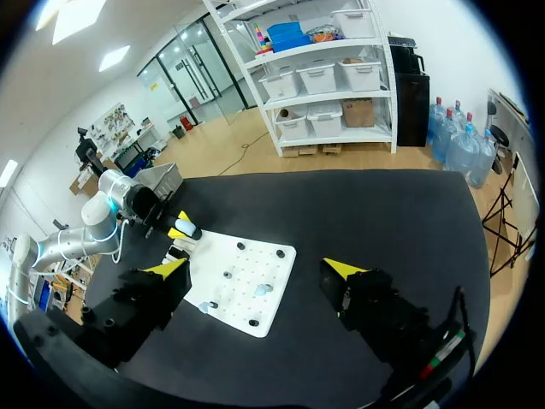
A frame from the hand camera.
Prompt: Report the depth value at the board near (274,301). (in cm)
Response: 24.5 cm.

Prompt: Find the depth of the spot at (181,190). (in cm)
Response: 56.3 cm.

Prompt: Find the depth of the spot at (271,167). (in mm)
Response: 1764 mm.

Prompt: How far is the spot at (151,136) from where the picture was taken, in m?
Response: 3.598 m.

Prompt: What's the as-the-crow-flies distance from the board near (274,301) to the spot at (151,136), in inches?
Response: 193.4 in.

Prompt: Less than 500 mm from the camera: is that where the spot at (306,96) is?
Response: No.

